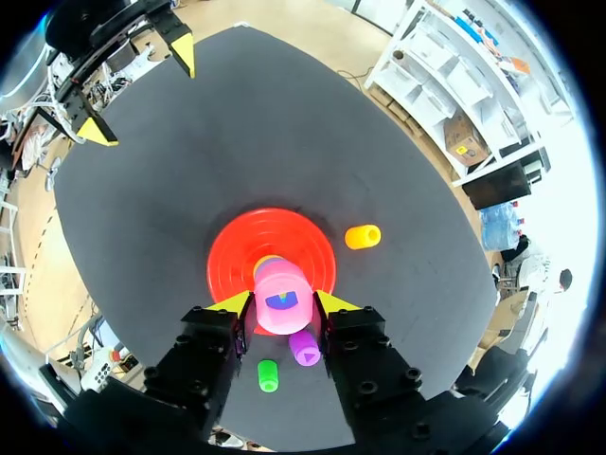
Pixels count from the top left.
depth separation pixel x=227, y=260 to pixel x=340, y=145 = 75 millimetres
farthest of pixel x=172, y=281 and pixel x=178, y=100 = Pixel x=178, y=100
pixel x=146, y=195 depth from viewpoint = 251 millimetres
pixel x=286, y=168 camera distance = 291 millimetres
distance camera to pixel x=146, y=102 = 272 millimetres
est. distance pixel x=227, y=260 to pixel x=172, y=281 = 97 millimetres
